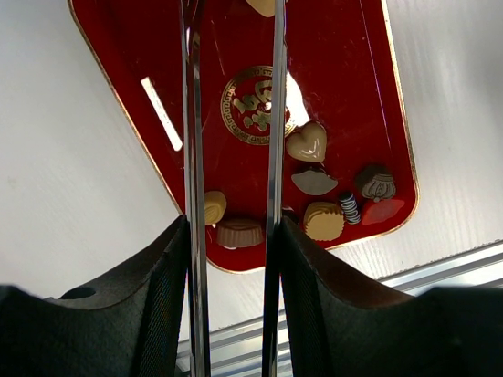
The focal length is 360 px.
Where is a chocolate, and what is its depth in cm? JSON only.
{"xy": [374, 181], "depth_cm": 25.5}
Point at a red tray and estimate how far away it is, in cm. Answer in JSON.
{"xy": [123, 2], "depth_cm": 21.5}
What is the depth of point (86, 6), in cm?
20.8
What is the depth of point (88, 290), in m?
0.07
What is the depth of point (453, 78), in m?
0.23
